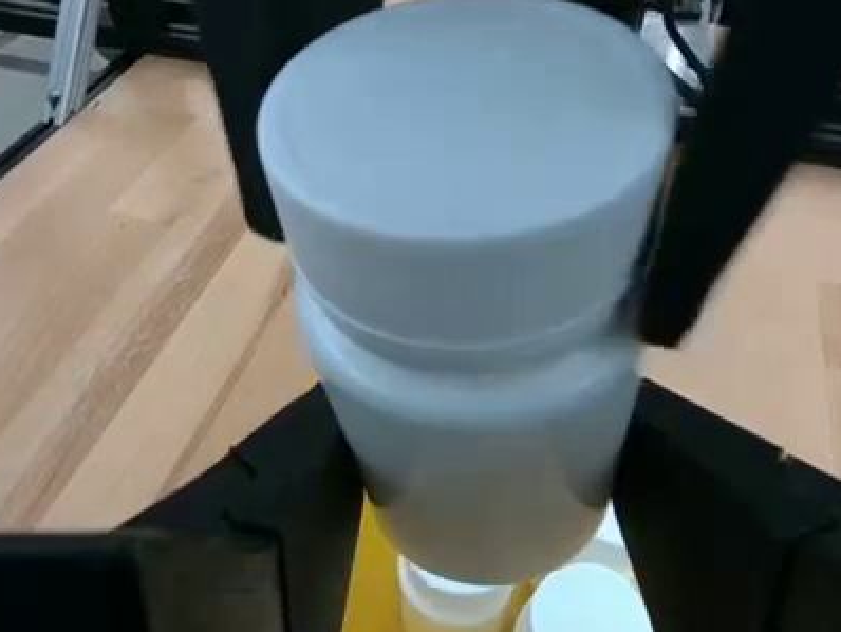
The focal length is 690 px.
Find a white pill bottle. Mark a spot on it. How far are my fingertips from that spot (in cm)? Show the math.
Where the fingertips would meet: pixel (480, 396), depth ≈ 10.9 cm
White pill bottle: pixel (468, 119), depth ≈ 6.3 cm
Forward = object depth - fingertip depth = 6.3 - 10.9 = -4.6 cm
Right of the fingertips ≈ -0.6 cm
Down from the fingertips ≈ -3.3 cm
Total distance = √(forward² + right² + down²) = √((-4.6)² + (-0.6)² + (-3.3)²) = 5.7 cm
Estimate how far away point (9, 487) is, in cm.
30.4
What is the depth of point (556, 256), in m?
0.057
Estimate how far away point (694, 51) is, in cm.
47.4
